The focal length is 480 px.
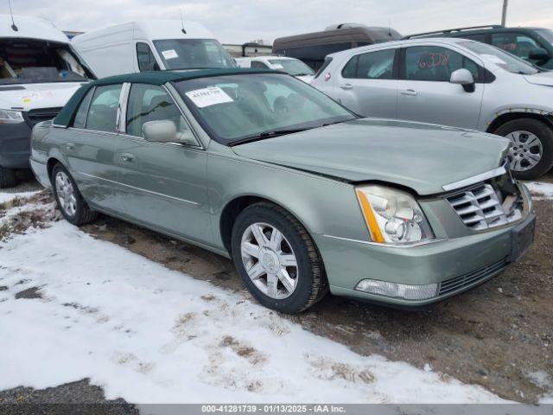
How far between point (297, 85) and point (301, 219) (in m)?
1.92

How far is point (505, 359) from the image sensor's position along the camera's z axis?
2525mm

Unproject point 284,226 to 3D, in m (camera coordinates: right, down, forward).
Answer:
(0.05, 0.11, 2.77)

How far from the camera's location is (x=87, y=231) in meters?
4.85

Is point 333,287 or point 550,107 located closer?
point 333,287

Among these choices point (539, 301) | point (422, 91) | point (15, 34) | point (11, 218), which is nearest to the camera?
point (539, 301)

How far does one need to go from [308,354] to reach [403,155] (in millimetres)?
1246

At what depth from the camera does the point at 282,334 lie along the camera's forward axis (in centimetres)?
285

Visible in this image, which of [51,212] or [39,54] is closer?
[51,212]

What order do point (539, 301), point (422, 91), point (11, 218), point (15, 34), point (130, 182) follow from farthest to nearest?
point (15, 34) → point (422, 91) → point (11, 218) → point (130, 182) → point (539, 301)

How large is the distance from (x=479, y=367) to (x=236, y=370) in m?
1.26

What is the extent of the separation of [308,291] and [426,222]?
78 cm

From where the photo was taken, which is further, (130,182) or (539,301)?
(130,182)

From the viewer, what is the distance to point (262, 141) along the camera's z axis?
3.19 meters

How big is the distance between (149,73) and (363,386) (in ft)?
9.66

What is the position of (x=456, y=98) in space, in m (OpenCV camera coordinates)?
(2.20, -1.32, 5.89)

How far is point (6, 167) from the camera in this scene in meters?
6.34

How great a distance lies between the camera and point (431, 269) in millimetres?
2406

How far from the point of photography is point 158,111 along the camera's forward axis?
3.67 metres

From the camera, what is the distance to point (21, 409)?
239 cm

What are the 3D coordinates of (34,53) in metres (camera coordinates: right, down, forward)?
(-4.05, -2.59, 8.10)

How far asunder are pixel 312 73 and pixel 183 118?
9.60 m

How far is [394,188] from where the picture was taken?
2520mm
